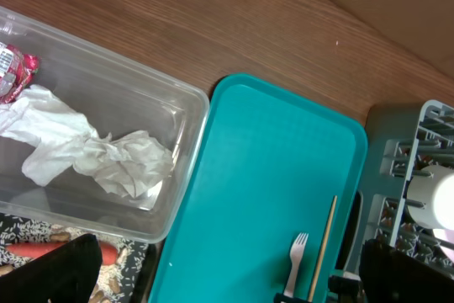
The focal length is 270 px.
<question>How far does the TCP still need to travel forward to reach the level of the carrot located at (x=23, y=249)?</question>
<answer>About 18 cm.</answer>
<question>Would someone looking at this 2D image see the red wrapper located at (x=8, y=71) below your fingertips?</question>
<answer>No.</answer>
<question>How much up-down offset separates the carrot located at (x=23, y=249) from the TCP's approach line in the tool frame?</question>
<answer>You need 19 cm down.</answer>
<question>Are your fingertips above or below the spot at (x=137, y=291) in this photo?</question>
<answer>In the photo, the fingertips are above the spot at (x=137, y=291).</answer>
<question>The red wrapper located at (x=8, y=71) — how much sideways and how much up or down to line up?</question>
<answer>25 cm left and 2 cm up, roughly.</answer>
